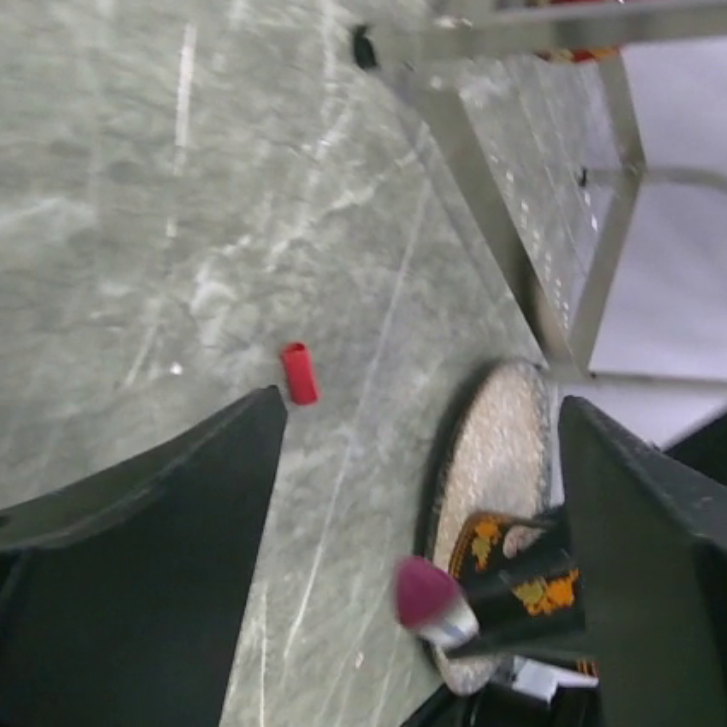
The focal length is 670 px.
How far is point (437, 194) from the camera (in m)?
0.46
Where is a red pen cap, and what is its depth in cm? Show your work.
Location: (295, 356)
Opposite edges: (293, 343), (307, 404)
Size in the image = sqrt((307 - 293)**2 + (404 - 343)**2) = 63 px
Real size ~ 3.2 cm
Distance = focal length * real size / size in the image = 670 * 3.2 / 63 = 34.0 cm
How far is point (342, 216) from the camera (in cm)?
36.5
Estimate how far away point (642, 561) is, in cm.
8.5
